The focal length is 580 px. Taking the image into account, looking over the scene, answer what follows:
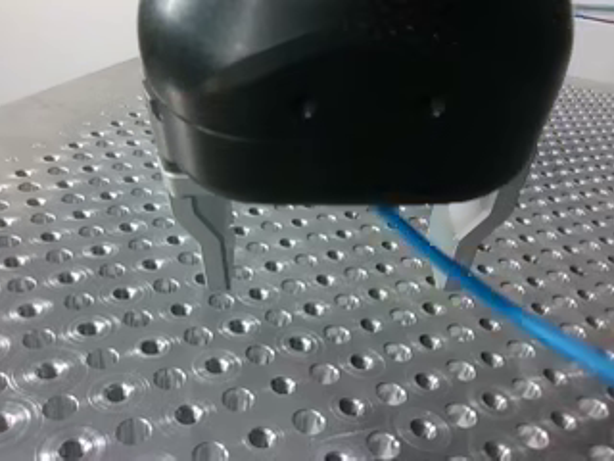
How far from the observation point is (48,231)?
21.5cm

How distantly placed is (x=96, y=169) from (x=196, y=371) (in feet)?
0.465

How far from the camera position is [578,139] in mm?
446

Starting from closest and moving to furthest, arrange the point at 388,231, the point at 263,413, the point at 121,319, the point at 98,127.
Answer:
1. the point at 263,413
2. the point at 121,319
3. the point at 388,231
4. the point at 98,127

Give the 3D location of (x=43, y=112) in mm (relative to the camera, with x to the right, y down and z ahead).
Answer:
(-145, -65, 320)

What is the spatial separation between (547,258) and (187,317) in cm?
16.6

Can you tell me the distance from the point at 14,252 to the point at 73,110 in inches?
6.04

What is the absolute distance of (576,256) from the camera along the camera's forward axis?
0.880 feet

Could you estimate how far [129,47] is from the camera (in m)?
1.258

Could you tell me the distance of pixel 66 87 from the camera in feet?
1.193

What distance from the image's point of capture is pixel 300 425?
15.4 centimetres

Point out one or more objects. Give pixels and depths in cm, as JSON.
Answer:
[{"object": "table", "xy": [71, 385], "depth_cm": 15.1}]

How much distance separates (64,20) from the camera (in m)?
1.268

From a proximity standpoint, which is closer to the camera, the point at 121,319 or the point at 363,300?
the point at 121,319

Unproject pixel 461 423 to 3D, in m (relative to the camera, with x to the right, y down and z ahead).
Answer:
(0.043, 0.054, 0.164)

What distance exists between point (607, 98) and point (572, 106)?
0.081 metres

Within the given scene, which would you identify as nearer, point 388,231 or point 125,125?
point 388,231

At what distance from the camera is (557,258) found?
0.875 ft
